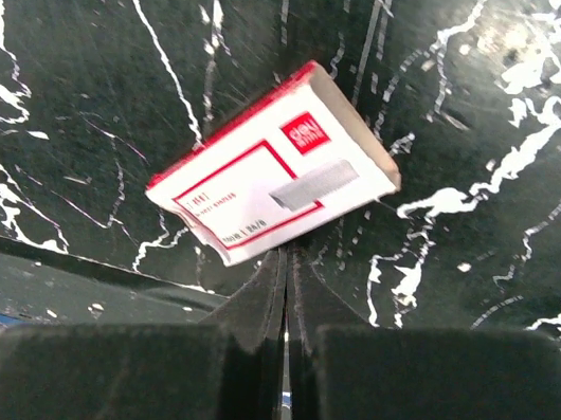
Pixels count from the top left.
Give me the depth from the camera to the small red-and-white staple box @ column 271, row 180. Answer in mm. 118
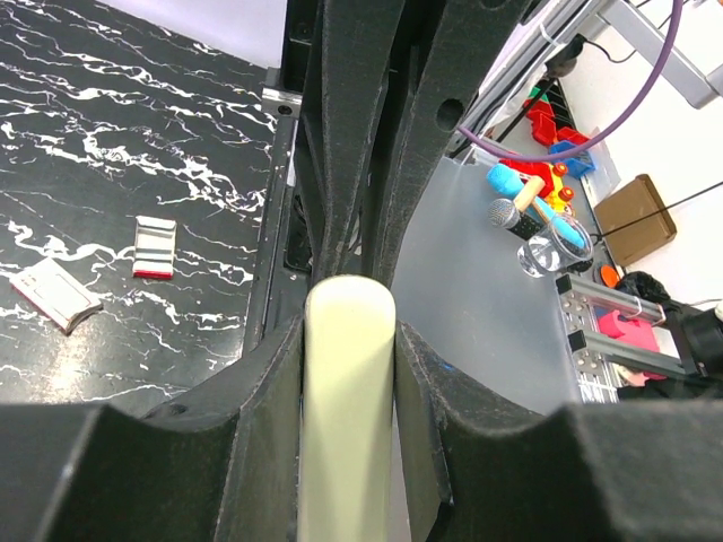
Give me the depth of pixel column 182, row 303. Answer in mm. 468
